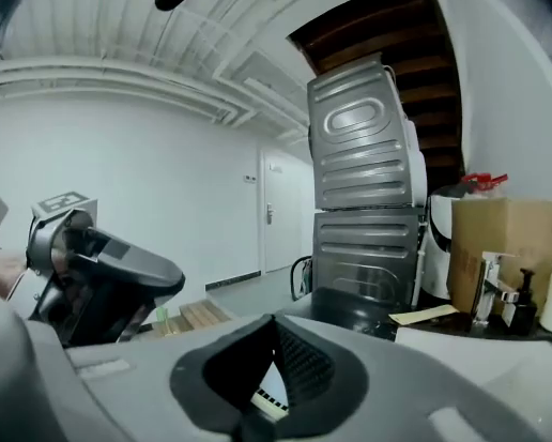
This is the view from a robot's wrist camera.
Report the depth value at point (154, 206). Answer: 1561 millimetres.
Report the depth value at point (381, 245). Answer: 671 millimetres.
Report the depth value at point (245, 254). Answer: 2459 millimetres.
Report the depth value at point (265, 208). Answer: 2778 millimetres.
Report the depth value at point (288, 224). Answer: 3207 millimetres.
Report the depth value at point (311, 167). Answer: 3865 millimetres.
